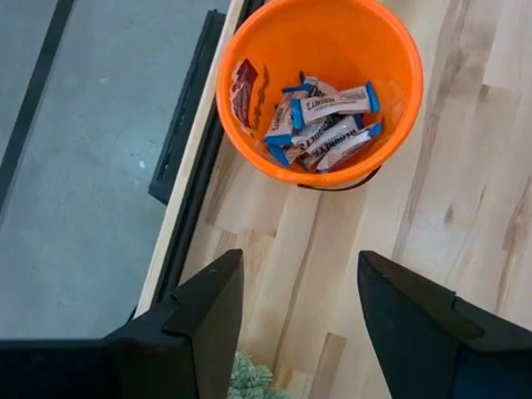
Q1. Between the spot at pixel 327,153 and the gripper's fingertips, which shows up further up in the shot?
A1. the spot at pixel 327,153

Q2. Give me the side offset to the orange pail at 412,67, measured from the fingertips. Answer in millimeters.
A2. 103 to the right

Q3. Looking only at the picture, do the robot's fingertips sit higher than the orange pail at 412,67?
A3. no

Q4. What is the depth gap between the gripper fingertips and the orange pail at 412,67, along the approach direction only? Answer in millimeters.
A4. 207

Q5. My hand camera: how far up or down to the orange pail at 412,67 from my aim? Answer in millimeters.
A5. 60 up

